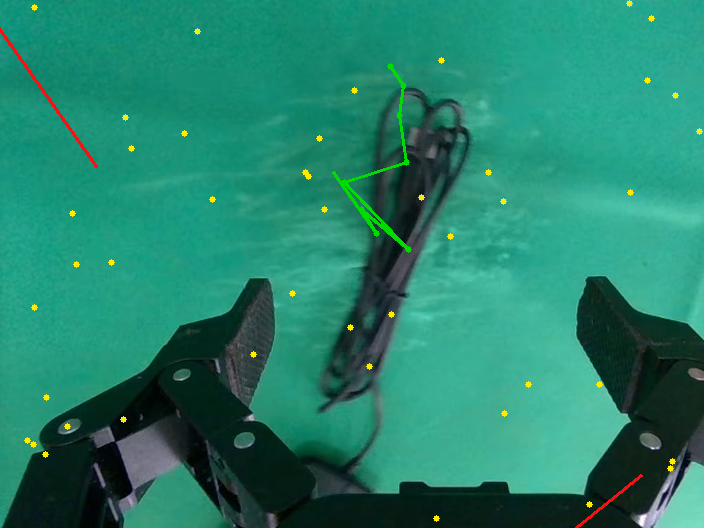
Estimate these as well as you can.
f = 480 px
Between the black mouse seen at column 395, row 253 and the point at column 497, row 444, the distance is 0.127 m.
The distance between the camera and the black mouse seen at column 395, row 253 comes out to 0.224 m.
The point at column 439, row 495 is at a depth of 0.066 m.
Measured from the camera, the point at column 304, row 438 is 0.244 m away.
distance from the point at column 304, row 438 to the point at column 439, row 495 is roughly 0.189 m
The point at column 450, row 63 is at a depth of 0.211 m.
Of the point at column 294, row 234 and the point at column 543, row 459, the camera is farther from the point at column 543, row 459.
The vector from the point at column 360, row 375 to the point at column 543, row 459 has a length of 0.124 m.
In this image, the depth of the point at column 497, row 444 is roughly 0.259 m.
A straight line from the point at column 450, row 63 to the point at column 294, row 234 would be 0.104 m long.
